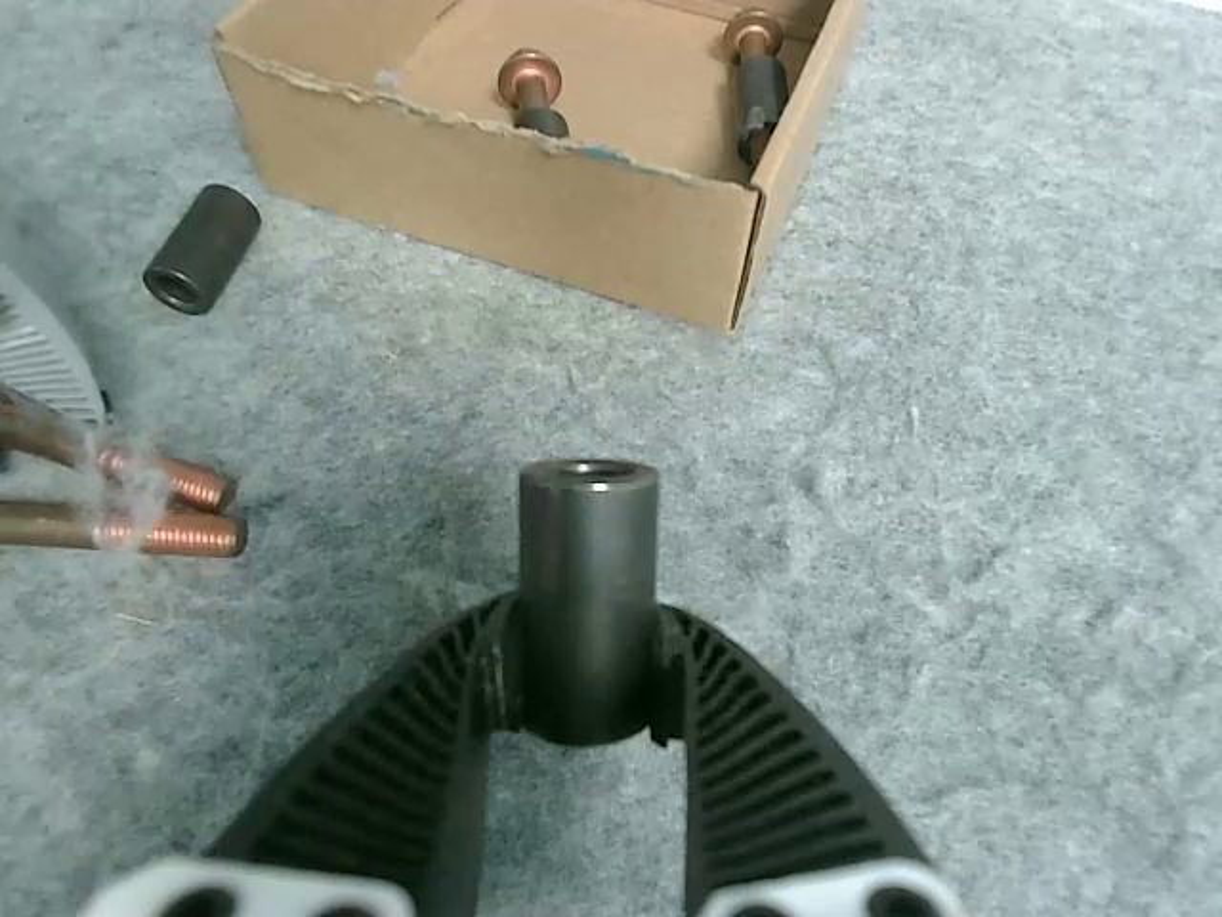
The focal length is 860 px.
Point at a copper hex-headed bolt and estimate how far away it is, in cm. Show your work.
Position in the image: (527, 81)
Opposite edges: (503, 98), (560, 90)
Size in pixels = √((560 − 503)² + (98 − 90)²) = 58 px
Real size ≈ 1.9 cm
Depth = focal length × real size ÷ size in pixels = 860 × 1.9 ÷ 58 = 28.2 cm
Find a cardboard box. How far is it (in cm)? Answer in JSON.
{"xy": [375, 119], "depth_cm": 22.0}
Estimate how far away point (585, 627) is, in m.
0.118
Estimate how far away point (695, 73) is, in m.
0.304
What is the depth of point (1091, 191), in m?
0.280
